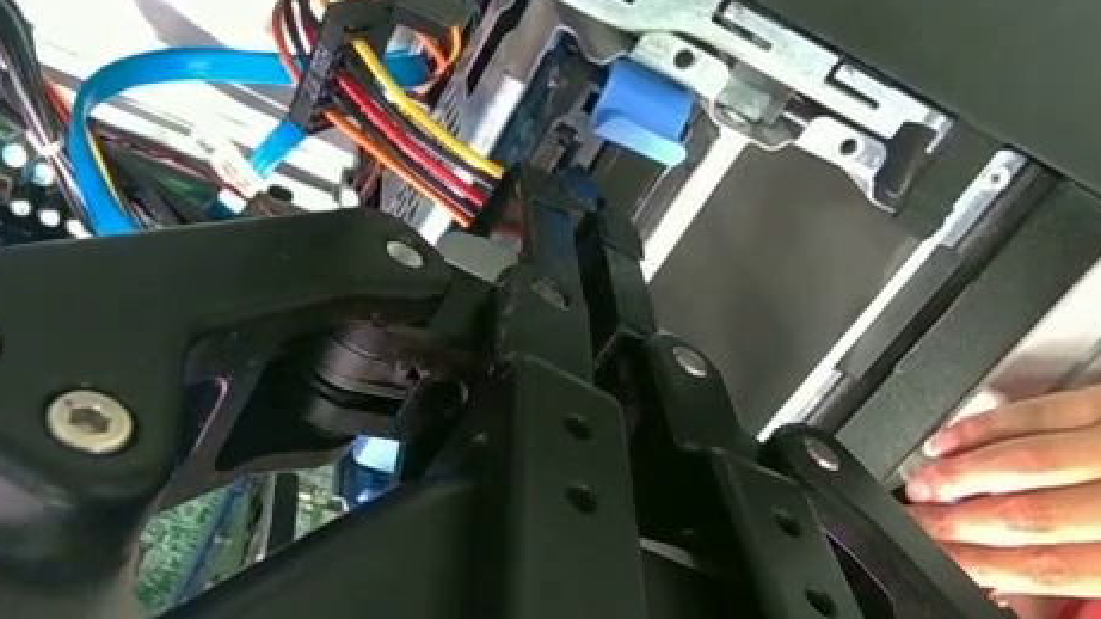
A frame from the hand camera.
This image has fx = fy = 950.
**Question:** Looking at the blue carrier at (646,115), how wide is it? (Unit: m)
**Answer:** 0.016 m.

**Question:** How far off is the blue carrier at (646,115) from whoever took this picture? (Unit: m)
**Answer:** 0.162 m.

